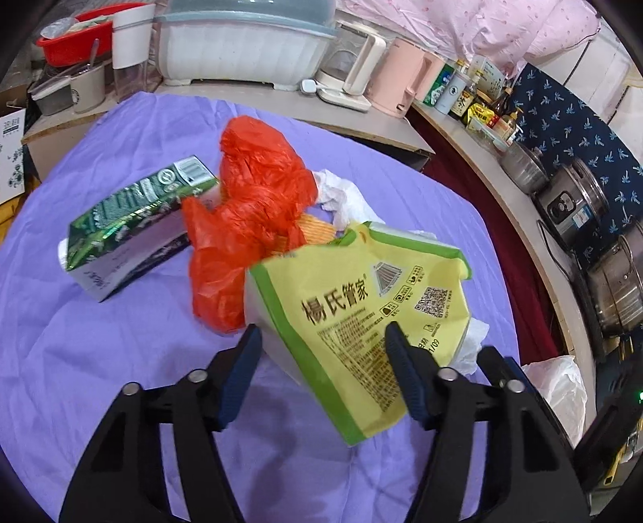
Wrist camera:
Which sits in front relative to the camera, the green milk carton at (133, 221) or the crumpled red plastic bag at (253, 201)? The green milk carton.
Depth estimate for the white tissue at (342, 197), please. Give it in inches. 9.5 inches.
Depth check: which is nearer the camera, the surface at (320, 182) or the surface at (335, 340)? The surface at (335, 340).
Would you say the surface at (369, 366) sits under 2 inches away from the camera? No.
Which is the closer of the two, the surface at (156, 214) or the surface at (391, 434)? The surface at (156, 214).
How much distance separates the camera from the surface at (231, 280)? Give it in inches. 5.0 inches.
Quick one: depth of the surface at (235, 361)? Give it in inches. 3.2 inches.
